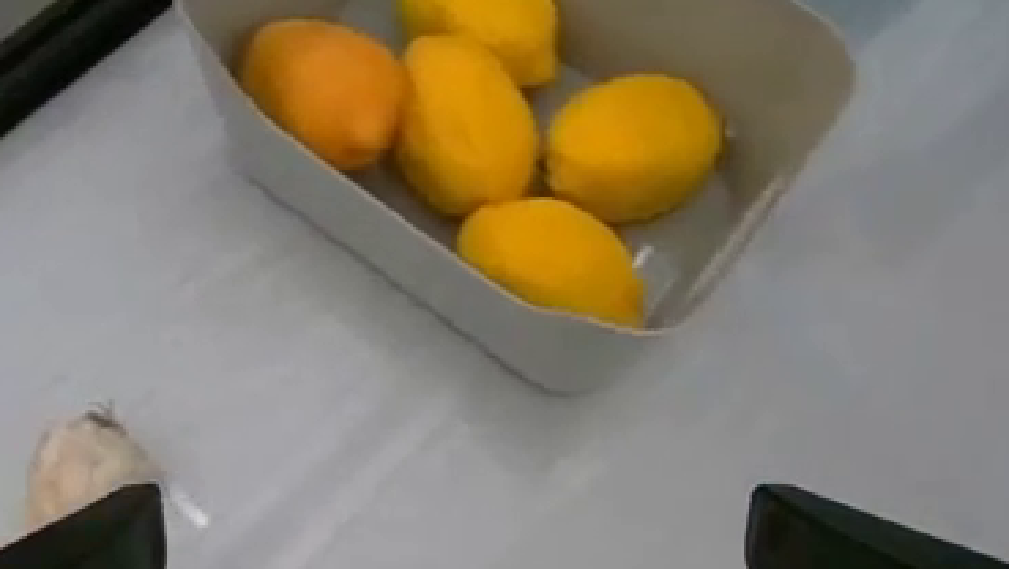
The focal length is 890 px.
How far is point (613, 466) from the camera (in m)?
0.323
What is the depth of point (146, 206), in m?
0.346
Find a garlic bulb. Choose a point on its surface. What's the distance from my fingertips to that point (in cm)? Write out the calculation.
Where the fingertips would meet: at (458, 541), depth ≈ 11.0 cm
Garlic bulb: at (88, 466), depth ≈ 27.7 cm
Ahead = object depth - fingertip depth = 27.7 - 11.0 = 16.7 cm
Right of the fingertips ≈ -10.0 cm
Down from the fingertips ≈ 0.6 cm
Total distance = √(ahead² + right² + down²) = √(16.7² + (-10.0)² + 0.6²) = 19.5 cm
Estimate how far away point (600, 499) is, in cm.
31.9
